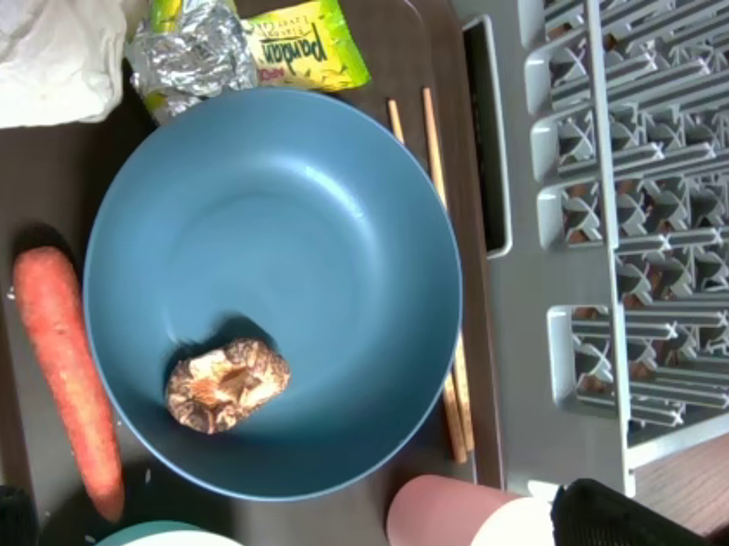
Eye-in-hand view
Relative to the gripper, the pink cup is on the right.
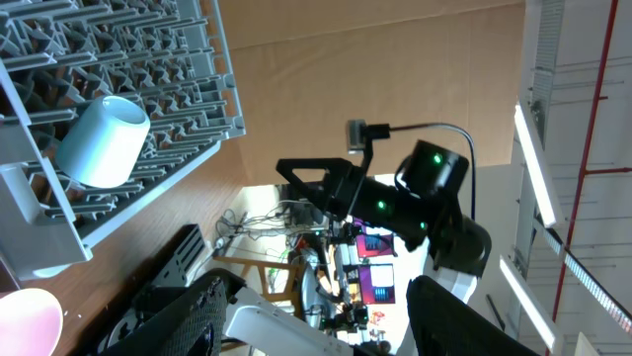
Relative to the gripper, the pink cup is on the left.
